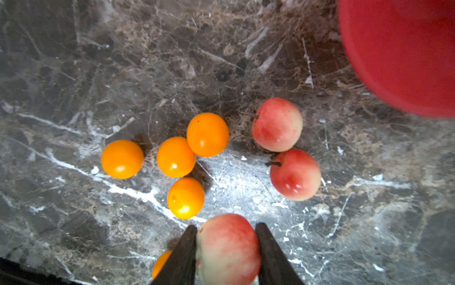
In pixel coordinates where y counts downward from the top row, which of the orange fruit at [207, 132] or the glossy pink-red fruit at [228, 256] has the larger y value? the glossy pink-red fruit
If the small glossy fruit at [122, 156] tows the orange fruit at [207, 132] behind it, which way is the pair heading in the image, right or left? left
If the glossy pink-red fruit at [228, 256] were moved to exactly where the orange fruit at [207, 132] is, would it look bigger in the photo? no
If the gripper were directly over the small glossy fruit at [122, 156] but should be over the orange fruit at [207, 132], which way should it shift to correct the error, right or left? right
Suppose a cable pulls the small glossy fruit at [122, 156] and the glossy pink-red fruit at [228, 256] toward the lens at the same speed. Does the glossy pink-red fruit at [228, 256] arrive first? yes
